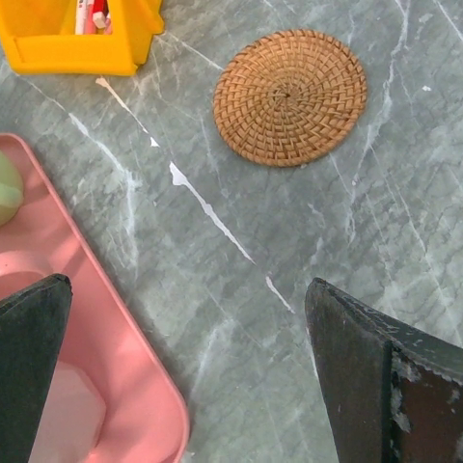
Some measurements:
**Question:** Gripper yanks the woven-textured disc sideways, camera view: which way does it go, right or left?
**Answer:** left

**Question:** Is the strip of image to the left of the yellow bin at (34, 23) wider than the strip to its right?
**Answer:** no

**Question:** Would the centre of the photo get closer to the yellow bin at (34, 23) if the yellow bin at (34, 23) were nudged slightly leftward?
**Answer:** no

